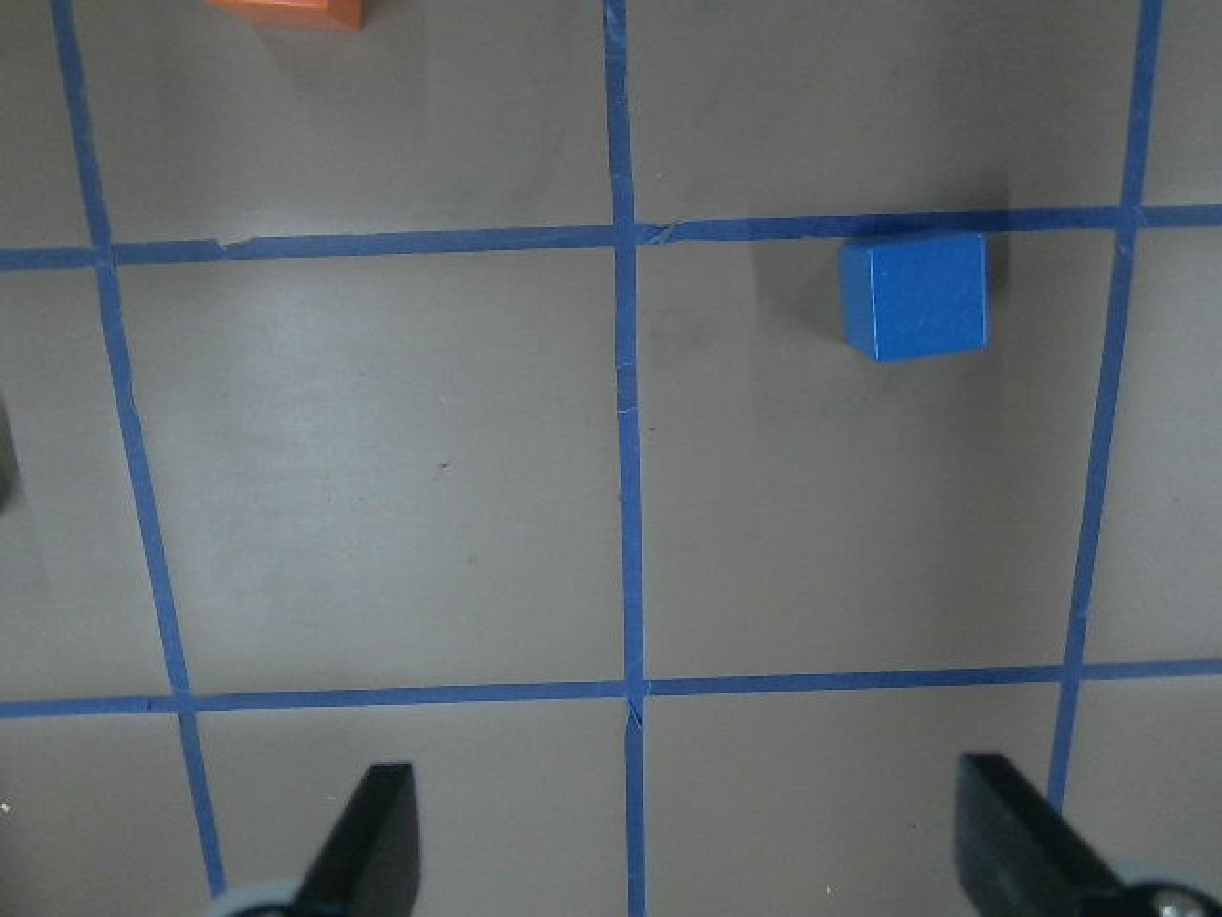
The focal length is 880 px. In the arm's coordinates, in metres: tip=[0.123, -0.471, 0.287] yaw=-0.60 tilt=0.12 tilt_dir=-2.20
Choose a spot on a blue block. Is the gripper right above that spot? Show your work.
Blue block: at (913, 287)
Going straight down, the gripper lands at: (641, 449)
Gap right in the image ≈ 0.116 m
Gap up in the image ≈ 0.079 m
Image right, in the arm's axes = (cos(yaw), sin(yaw)) = (cos(-0.60), sin(-0.60)) = (0.825, -0.565)
Image up, in the arm's axes = (-sin(yaw), cos(yaw)) = (0.565, 0.825)
Move = gap right × image right + gap up × image up = 0.116 × (0.825, -0.565) + 0.079 × (0.565, 0.825) = (0.140, 0.000) m
New position = tip + move = (0.123, -0.471) + (0.140, 0.000) = (0.263, -0.471) m
Distance to move = √(0.140² + 0.000²) = 0.140 m
Lined up (within 0.02 m)? 0.140 ≥ 0.02, so no
